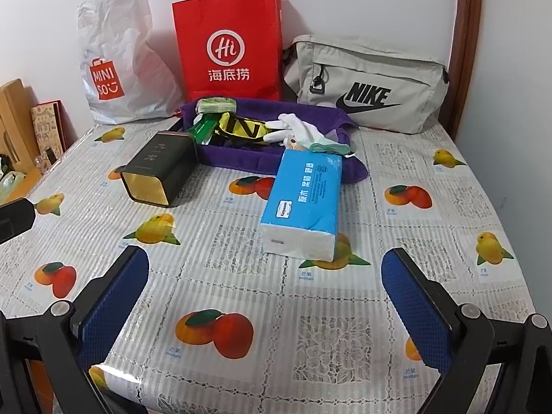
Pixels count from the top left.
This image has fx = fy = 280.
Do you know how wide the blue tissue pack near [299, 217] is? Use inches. 3.3 inches
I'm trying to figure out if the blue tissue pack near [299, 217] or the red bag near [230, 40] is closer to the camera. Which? the blue tissue pack
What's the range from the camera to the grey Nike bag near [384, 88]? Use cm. 53.8 centimeters
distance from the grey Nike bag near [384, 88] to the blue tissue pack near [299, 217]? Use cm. 37.5 centimeters
